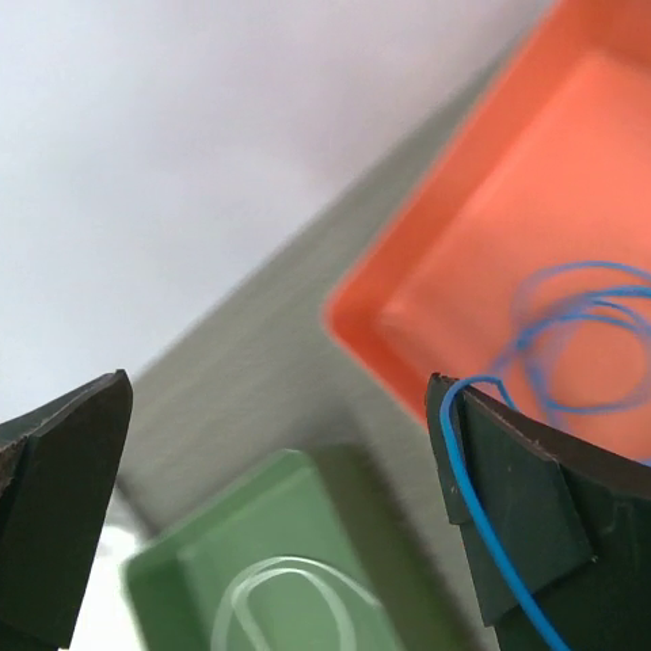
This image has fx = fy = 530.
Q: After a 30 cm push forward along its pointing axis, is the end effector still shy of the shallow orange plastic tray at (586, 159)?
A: no
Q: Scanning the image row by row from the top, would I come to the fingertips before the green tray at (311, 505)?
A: yes
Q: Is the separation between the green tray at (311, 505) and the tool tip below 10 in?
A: yes
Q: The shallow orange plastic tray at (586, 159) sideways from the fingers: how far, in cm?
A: right 15.4
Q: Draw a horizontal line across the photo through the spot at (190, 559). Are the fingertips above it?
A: yes
